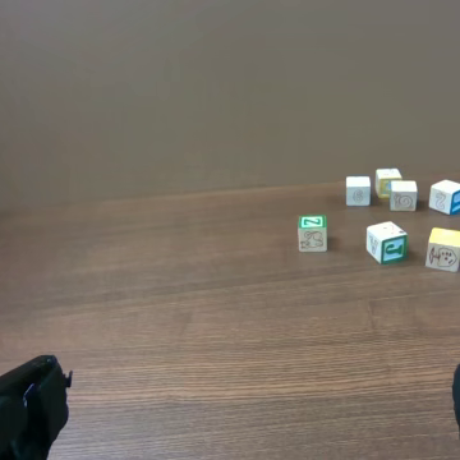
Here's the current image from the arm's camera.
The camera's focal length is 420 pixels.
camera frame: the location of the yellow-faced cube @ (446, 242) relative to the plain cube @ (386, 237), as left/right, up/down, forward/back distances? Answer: right by 5.3 cm; down by 0.5 cm; back by 1.9 cm
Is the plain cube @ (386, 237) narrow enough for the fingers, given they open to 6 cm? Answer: yes
